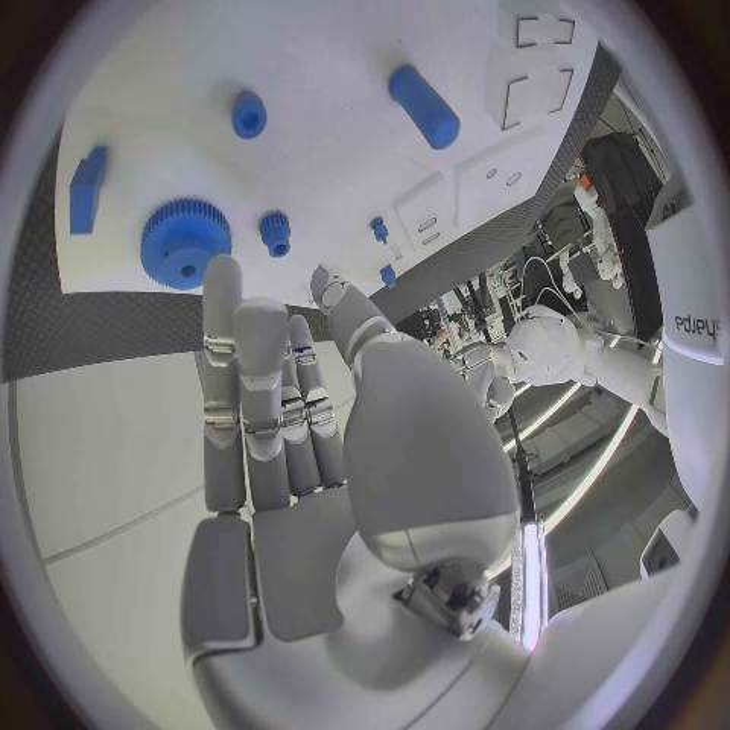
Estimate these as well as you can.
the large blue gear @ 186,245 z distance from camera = 9cm
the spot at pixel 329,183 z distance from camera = 12cm
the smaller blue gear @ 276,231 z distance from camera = 13cm
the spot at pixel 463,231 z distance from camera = 28cm
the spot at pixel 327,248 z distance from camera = 20cm
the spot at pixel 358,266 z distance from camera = 26cm
